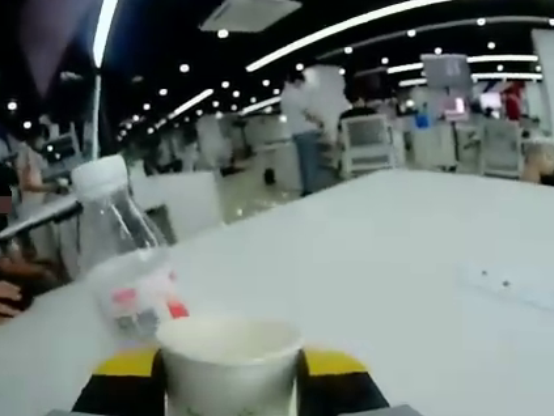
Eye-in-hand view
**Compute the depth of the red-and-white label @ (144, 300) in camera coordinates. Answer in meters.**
0.132 meters

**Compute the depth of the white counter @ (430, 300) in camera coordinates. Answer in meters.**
0.236 meters

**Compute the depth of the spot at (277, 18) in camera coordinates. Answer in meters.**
3.011 meters

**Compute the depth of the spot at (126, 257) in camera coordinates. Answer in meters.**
0.130 meters

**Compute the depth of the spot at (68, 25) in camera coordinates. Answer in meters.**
0.378 meters

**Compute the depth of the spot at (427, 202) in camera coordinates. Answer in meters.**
0.535 meters

